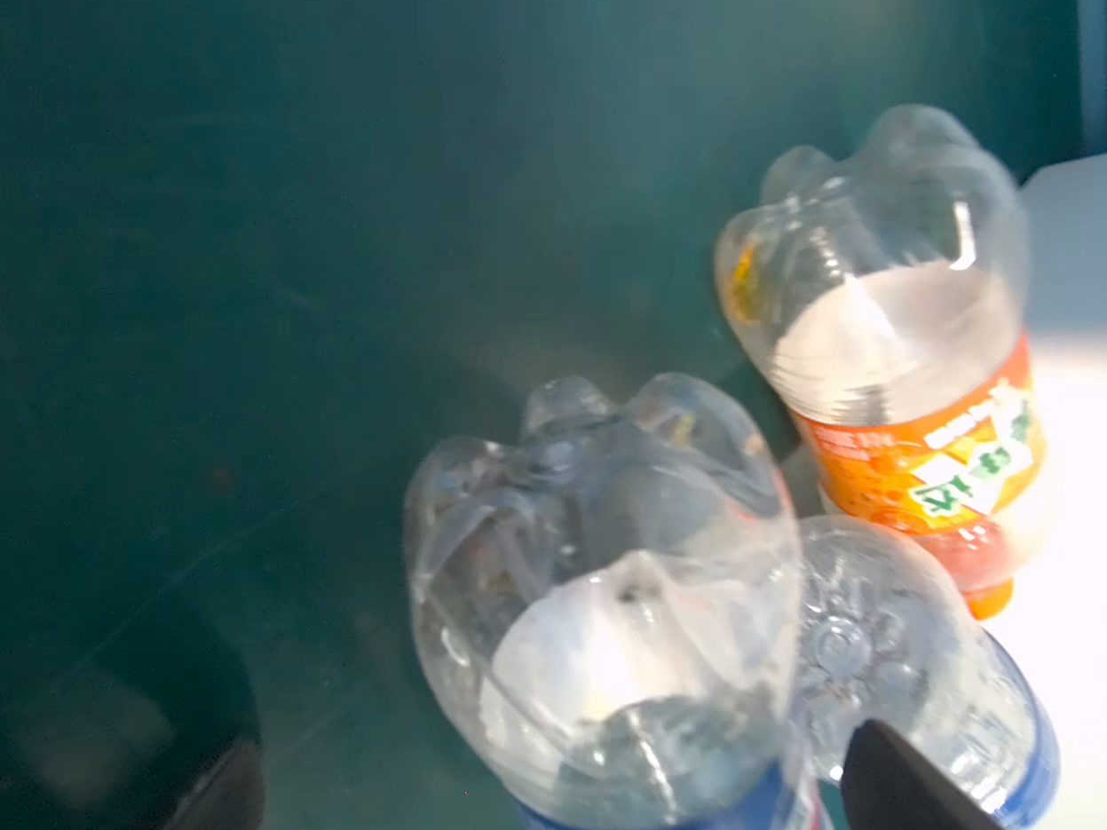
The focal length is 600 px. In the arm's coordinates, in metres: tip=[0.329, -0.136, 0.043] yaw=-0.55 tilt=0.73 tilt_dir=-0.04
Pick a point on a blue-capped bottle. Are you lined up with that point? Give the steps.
Blue-capped bottle: at (563, 524)
Spot straight below the gripper: (539, 742)
Offset right in the image ~ -0.006 m (measured parallel to the ground, though from here the point appears right of the landing spot)
Offset up in the image ~ 0.038 m
Image right, in the arm's axes = (cos(yaw), sin(yaw)) = (cos(-0.55), sin(-0.55)) = (0.853, -0.523)
Image up, in the arm's axes = (-sin(yaw), cos(yaw)) = (0.523, 0.853)
Move = offset right * image right + offset up * image up = -0.006 * (0.853, -0.523) + 0.038 * (0.523, 0.853) = (0.015, 0.036) m
New position = tip + move = (0.329, -0.136) + (0.015, 0.036) = (0.344, -0.100) m
Length of the move = sqrt(0.015**2 + 0.036**2) = 0.039 m
Lined up (within 0.02 m)? 0.039 >= 0.02, so no
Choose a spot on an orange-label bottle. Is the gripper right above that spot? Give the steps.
Orange-label bottle: at (923, 476)
Spot straight below the gripper: (539, 742)
Offset right in the image ~ 0.097 m
Offset up in the image ~ 0.028 m
Image right, in the arm's axes = (cos(yaw), sin(yaw)) = (cos(-0.55), sin(-0.55)) = (0.853, -0.523)
Image up, in the arm's axes = (-sin(yaw), cos(yaw)) = (0.523, 0.853)
Move = offset right * image right + offset up * image up = 0.097 * (0.853, -0.523) + 0.028 * (0.523, 0.853) = (0.097, -0.027) m
New position = tip + move = (0.329, -0.136) + (0.097, -0.027) = (0.426, -0.163) m
Length of the move = sqrt(0.097**2 + (-0.027)**2) = 0.101 m
Lined up (within 0.02 m)? 0.101 >= 0.02, so no
